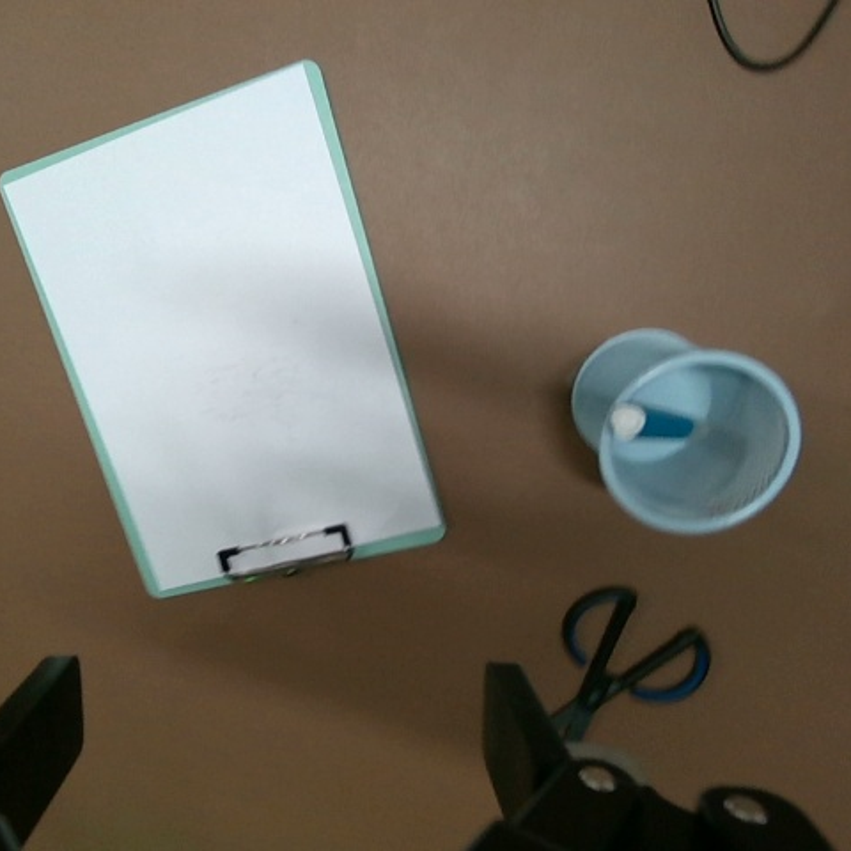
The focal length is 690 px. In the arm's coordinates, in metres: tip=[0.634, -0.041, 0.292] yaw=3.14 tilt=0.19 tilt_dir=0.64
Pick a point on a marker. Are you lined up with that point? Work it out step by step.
Marker: at (646, 424)
Going straight down, the gripper lands at: (382, 418)
Error right in the image ≈ 0.137 m
Error up in the image ≈ 0.019 m
Image right, in the arm's axes = (cos(yaw), sin(yaw)) = (cos(3.14), sin(3.14)) = (-1.000, 0.002)
Image up, in the arm's axes = (-sin(yaw), cos(yaw)) = (-0.002, -1.000)
Move = error right × image right + error up × image up = 0.137 × (-1.000, 0.002) + 0.019 × (-0.002, -1.000) = (-0.137, -0.019) m
Target = tip + move = (0.634, -0.041) + (-0.137, -0.019) = (0.497, -0.060) m
Length of the move = √((-0.137)² + (-0.019)²) = 0.138 m
Lined up (within 0.02 m)? 0.138 ≥ 0.02, so no
